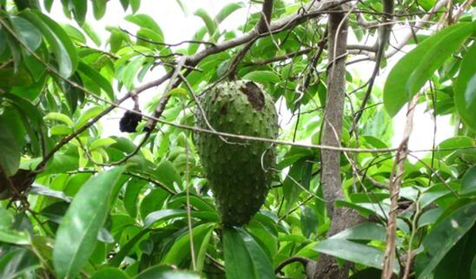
the curved branch at x=292, y=261 camera range = 160 cm
camera-to-point x=393, y=100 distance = 133 cm
farther from viewpoint the green spiky fruit at x=237, y=156 vs the green leaf at x=410, y=67 = The green spiky fruit
depth reading for point x=268, y=133 = 160 cm
distance between the green leaf at x=410, y=67 and the curved branch at x=292, y=261 = 42 cm
3D dist the green spiky fruit at x=237, y=156 to point x=243, y=217 = 10 cm
